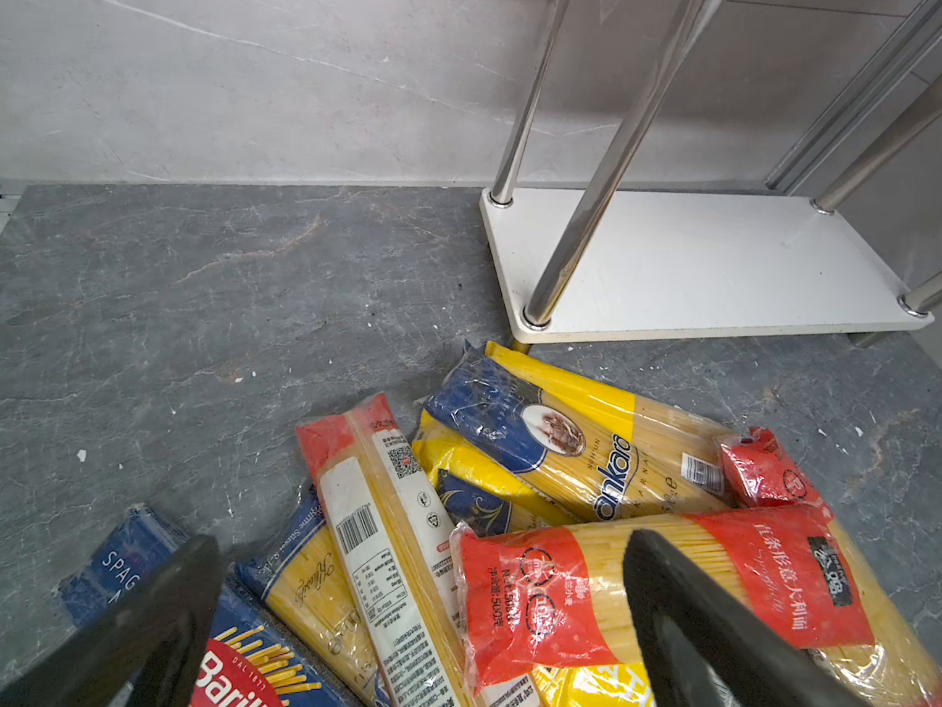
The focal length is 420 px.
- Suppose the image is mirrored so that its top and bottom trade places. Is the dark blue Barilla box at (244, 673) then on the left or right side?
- Left
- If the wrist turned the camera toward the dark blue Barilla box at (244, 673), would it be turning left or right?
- Left
